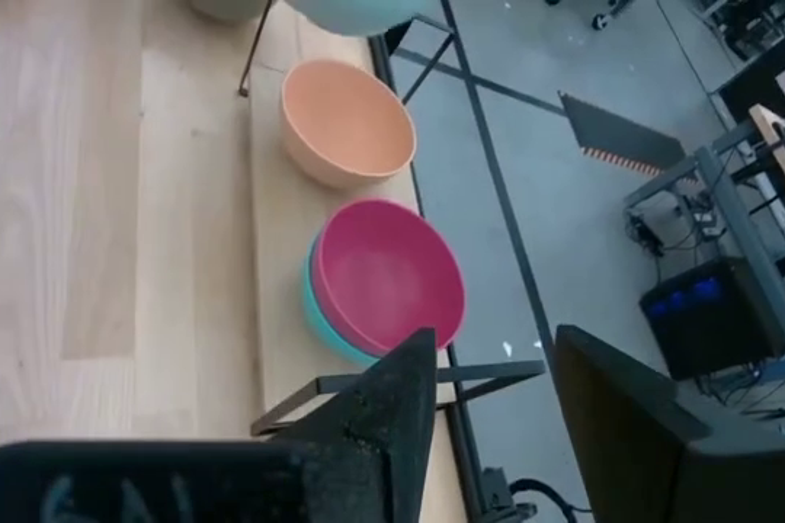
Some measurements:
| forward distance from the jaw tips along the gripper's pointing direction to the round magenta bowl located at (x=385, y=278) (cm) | 33 |
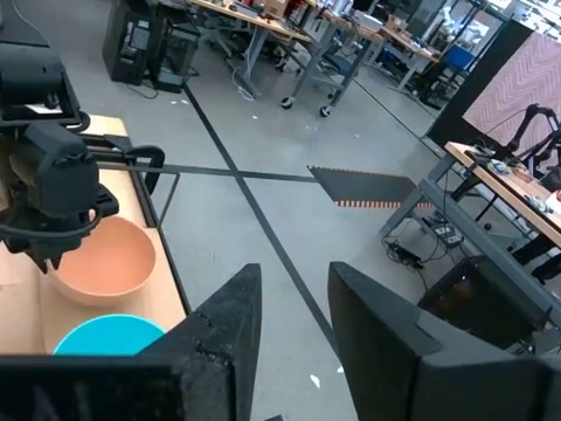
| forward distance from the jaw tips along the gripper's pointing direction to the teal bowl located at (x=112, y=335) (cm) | 29 |
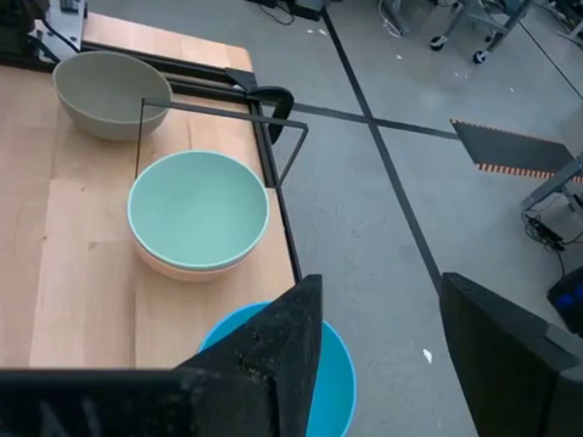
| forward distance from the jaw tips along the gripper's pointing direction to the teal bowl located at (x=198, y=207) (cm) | 36 |
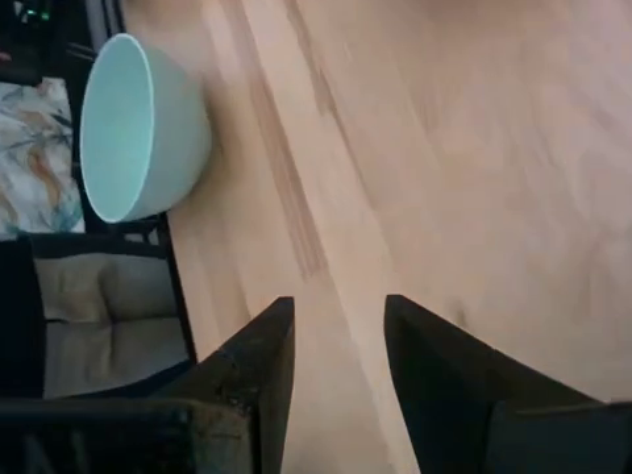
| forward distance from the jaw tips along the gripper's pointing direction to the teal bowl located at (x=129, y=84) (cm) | 30 |
